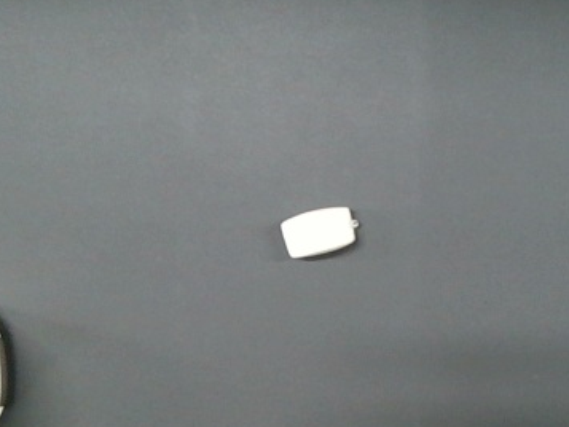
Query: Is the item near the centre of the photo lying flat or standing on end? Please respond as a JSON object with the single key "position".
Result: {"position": "lying flat"}
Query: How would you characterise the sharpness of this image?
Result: Slightly soft and grainy
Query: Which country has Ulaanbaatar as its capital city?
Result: Mongolia
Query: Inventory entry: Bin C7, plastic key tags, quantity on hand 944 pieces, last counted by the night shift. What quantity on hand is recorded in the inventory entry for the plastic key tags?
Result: 944 pieces
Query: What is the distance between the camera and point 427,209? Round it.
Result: 0.55 m
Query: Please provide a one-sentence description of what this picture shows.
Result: A small white object with rounded corners and a tiny loop at one end rests on a plain dark grey surface, while part of another dark-edged object appears at the left edge.
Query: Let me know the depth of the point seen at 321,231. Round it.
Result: 0.55 m
